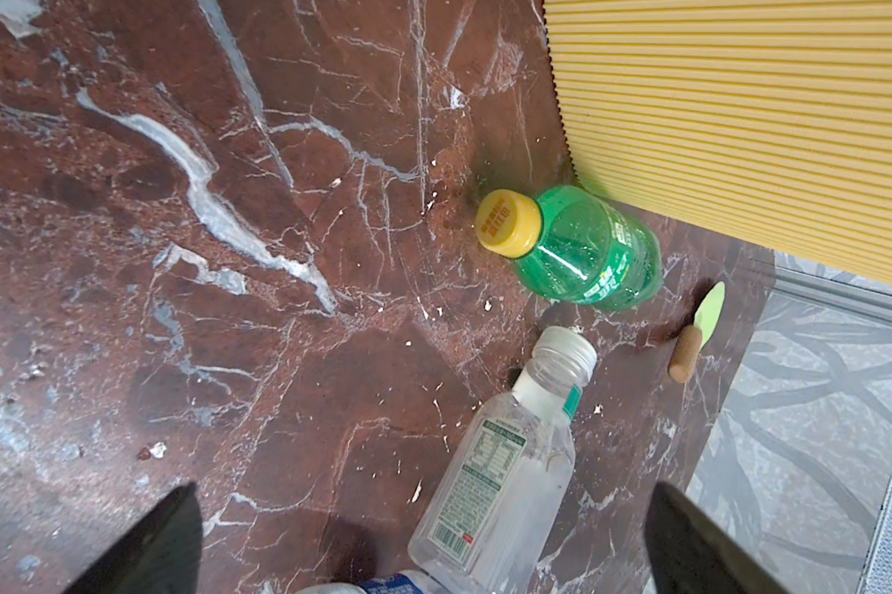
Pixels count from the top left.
### If you covered the half of the photo that does show the green bottle at column 587, row 253, which half would stay visible, left or right?
left

### To turn away from the green bottle at column 587, row 253, should the wrist camera pan right or left?
left

### For the sentence 'the green bottle at column 587, row 253 is ___ than the yellow cap at column 507, row 218', which word would give a wrong statement, bigger or smaller?
smaller

### Could the robot's hand less easily wrap fully around the green bottle at column 587, row 253 than around the yellow cap at column 507, row 218?
yes

